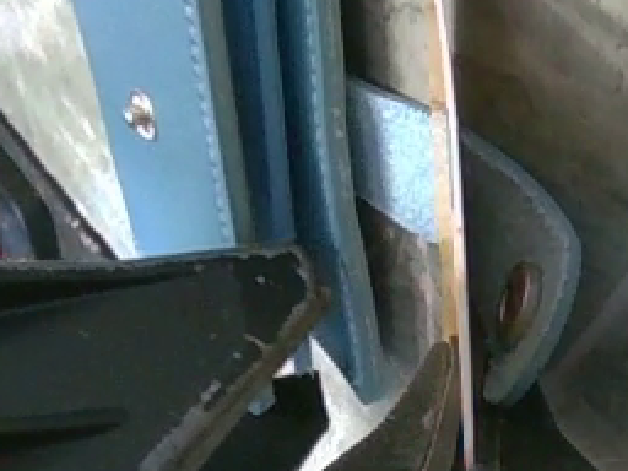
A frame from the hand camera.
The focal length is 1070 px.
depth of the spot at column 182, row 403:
14.7 cm
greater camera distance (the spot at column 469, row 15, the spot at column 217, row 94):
the spot at column 217, row 94
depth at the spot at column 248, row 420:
19.8 cm
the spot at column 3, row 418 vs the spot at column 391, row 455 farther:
the spot at column 3, row 418
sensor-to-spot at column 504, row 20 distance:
11.8 cm
